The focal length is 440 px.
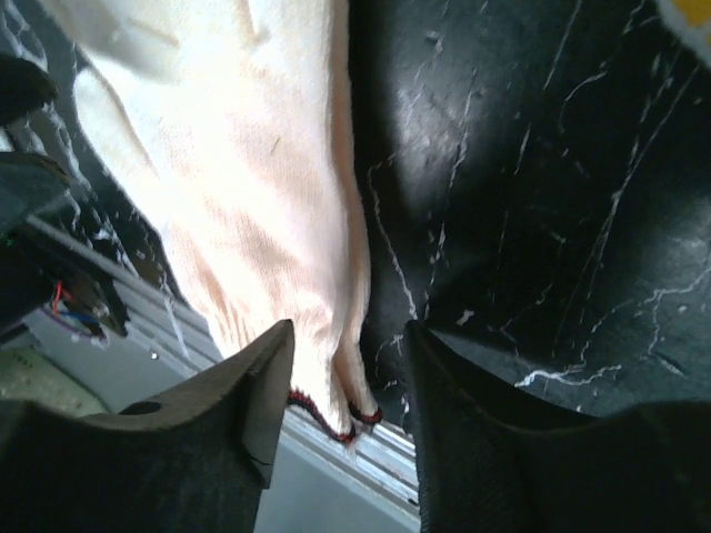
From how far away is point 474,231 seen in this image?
0.120 meters

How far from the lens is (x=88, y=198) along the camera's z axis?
253mm

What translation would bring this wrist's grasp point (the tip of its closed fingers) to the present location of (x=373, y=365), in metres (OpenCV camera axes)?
(0.010, 0.021, 0.038)

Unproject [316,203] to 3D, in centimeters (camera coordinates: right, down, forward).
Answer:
(-1.2, -1.9, 12.6)

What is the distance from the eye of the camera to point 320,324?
0.156m

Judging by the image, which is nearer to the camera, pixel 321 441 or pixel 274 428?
pixel 274 428

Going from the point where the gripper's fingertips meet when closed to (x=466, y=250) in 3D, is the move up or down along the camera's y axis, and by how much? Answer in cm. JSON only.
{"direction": "up", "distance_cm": 2.6}

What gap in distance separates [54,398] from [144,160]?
0.633m

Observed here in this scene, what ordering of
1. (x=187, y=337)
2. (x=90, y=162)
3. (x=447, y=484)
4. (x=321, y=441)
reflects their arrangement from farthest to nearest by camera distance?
(x=187, y=337), (x=321, y=441), (x=90, y=162), (x=447, y=484)

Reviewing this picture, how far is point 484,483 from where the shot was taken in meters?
0.062

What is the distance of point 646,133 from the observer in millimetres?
85

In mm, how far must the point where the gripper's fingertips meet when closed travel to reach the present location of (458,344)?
38

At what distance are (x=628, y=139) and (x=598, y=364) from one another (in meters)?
0.065

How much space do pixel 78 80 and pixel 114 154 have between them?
32 mm

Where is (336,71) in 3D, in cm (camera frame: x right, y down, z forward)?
(-0.5, -4.7, 10.1)

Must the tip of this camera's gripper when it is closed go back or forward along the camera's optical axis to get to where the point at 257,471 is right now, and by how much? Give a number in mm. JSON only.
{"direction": "back", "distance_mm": 53}

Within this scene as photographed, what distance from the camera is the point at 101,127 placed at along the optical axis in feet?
0.584

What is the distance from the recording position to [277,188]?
0.424 feet

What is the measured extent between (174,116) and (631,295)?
0.143m

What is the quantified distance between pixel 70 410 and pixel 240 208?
645mm

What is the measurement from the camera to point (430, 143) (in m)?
0.112

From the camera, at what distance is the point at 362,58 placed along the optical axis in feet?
0.356

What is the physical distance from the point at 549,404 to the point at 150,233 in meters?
0.218

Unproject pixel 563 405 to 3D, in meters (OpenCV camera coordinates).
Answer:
(0.067, 0.043, 0.139)

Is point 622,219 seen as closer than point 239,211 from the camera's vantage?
Yes

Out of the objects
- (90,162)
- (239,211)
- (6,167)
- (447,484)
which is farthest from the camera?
(90,162)

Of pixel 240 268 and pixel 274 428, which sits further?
pixel 240 268
